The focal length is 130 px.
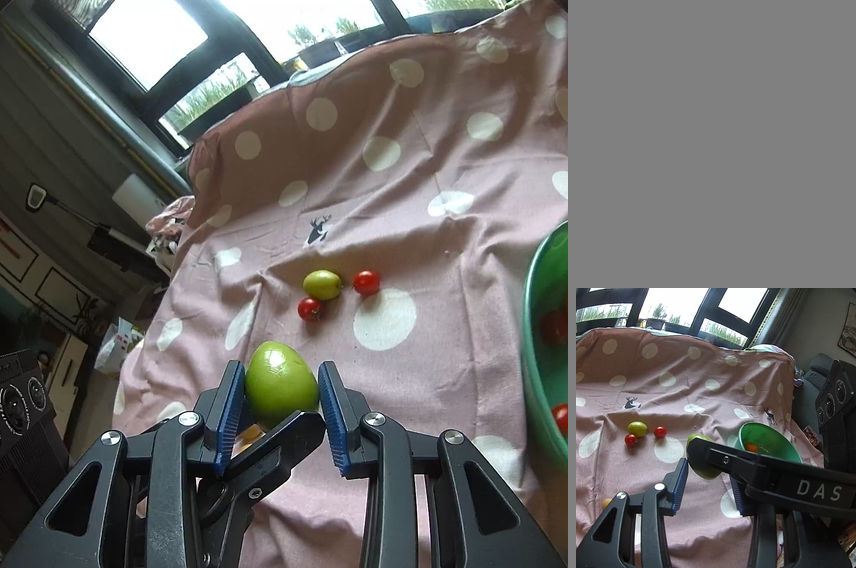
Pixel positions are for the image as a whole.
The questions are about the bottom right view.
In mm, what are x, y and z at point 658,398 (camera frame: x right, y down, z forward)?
(-168, -86, 353)

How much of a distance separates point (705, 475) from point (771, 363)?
0.732 meters

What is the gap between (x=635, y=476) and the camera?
0.645 ft

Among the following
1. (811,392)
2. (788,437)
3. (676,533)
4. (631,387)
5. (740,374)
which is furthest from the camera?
(811,392)

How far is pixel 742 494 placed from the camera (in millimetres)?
72

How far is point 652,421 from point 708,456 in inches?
9.69

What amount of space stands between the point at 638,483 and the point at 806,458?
2.196ft

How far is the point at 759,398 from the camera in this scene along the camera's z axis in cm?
62.1

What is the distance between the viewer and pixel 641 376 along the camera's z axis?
0.409 metres

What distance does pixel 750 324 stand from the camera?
3.498ft

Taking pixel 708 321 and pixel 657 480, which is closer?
pixel 657 480

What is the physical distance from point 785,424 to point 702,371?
506 mm

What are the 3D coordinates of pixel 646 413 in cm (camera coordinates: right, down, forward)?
(-16.2, -3.3, 28.0)

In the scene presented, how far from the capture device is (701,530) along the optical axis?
0.161 meters

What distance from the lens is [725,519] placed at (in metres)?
0.191

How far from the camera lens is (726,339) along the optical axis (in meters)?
1.213
